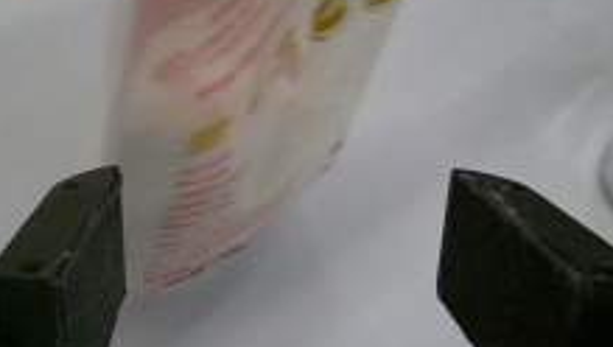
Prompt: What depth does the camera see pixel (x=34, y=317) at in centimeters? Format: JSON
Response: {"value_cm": 6.8}

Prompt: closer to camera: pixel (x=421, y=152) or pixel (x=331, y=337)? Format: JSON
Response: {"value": "pixel (x=331, y=337)"}

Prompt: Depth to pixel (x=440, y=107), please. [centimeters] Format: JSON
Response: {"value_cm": 33.7}

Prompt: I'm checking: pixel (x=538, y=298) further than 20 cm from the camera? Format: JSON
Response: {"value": false}

